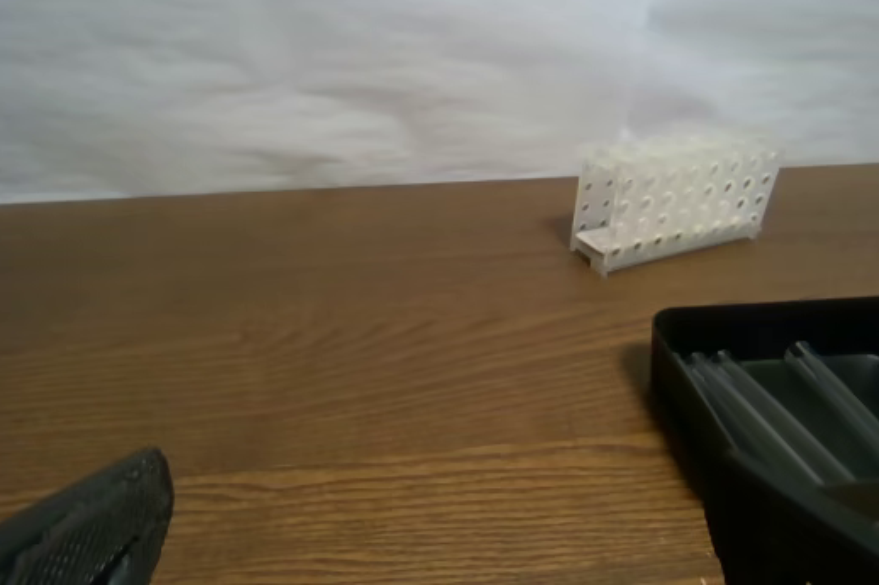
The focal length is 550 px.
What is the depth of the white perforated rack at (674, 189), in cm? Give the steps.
Physical size ≈ 17.0 cm
Edges: (574, 218), (777, 168)
Size in pixels = √((777 − 574)² + (218 − 168)²) = 209 px
Distance from the camera = focal length × physical size ÷ size in pixels = 550 × 17.0 ÷ 209 = 44.7 cm
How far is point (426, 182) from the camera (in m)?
0.63
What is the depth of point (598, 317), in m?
0.41
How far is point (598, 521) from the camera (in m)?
0.27
